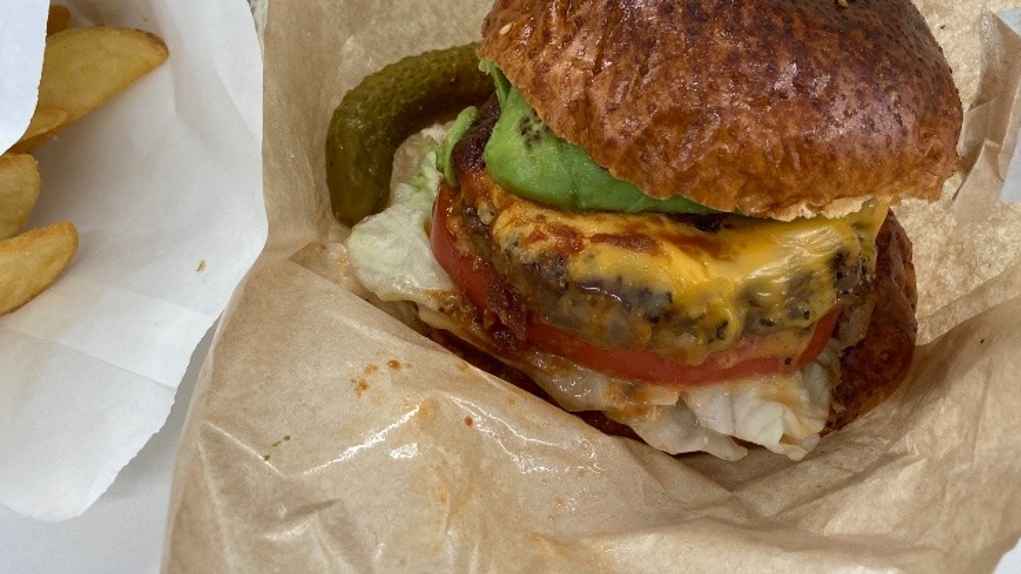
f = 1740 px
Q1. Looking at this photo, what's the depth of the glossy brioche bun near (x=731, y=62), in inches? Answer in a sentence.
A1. The distance from the camera to the glossy brioche bun near (x=731, y=62) is 13.9 inches.

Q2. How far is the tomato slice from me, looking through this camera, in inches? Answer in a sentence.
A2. Looking through the camera, the tomato slice is about 14.7 inches away.

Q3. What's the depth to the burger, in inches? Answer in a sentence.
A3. Relative to the camera, the burger sits at a depth of 14.0 inches.

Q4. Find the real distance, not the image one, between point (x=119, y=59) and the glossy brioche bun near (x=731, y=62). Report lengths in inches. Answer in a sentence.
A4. The straight-line distance between point (x=119, y=59) and the glossy brioche bun near (x=731, y=62) is 5.3 inches.

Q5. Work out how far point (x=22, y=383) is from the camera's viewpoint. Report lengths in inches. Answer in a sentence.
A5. Along the camera's viewing axis, point (x=22, y=383) is 14.2 inches out.

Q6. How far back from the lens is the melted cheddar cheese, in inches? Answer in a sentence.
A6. The estimated depth of the melted cheddar cheese from the camera is 14.0 inches.

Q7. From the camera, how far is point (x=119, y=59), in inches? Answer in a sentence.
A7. The camera sees point (x=119, y=59) at a depth of 15.1 inches.

